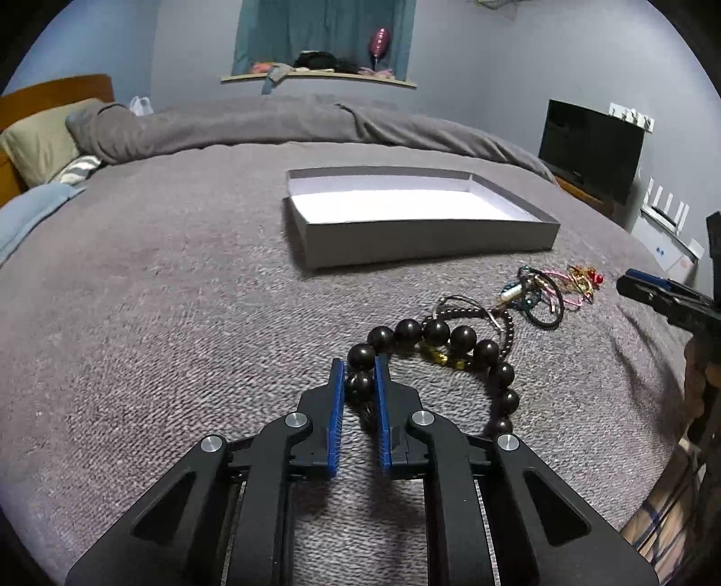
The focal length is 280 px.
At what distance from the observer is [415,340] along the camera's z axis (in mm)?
144

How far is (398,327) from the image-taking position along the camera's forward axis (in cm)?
14.6

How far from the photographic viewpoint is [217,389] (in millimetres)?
113

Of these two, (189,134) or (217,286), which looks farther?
(189,134)

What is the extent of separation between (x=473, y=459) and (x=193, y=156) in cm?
80.5

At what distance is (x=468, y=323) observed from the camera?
0.560 ft

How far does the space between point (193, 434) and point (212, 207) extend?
0.29 m

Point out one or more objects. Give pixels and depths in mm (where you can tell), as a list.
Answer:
- shallow grey open cardboard box [429, 240]: 213 mm
- large dark round-bead bracelet [463, 339]
- grey knitted bed cover [158, 315]: 145 mm

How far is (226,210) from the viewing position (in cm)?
29.4

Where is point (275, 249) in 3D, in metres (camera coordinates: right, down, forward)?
(-0.074, -0.041, 0.229)

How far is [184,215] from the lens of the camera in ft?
0.93

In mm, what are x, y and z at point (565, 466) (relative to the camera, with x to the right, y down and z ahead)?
(108, 89, 96)

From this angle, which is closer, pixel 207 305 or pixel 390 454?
pixel 390 454

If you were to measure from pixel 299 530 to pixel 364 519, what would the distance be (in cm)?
2.6

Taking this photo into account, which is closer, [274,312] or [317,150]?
[274,312]

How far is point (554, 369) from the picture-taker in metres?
0.15

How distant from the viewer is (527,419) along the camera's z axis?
11.9 centimetres
